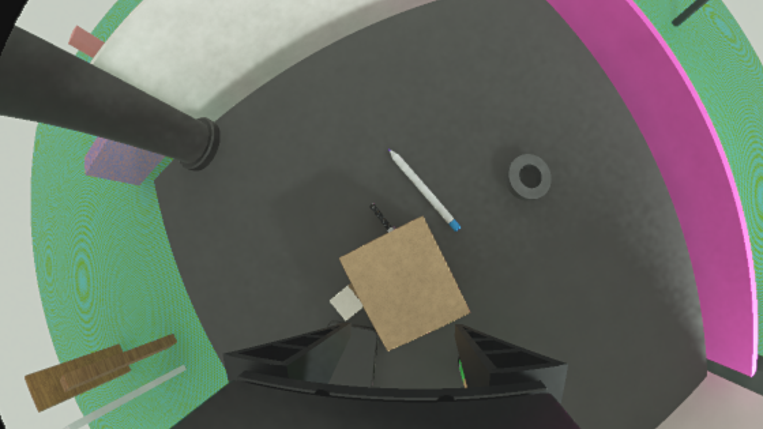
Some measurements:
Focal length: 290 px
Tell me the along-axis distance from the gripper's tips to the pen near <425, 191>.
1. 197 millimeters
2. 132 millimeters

1. 197 millimeters

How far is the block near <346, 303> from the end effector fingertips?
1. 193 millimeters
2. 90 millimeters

1. 193 millimeters

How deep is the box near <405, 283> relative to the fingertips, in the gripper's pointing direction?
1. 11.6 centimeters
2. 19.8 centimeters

1. 11.6 centimeters

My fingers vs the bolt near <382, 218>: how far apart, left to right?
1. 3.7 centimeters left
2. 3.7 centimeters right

1. 3.7 centimeters left

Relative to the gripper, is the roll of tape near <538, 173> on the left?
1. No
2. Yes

1. No

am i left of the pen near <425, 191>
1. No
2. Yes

2. Yes

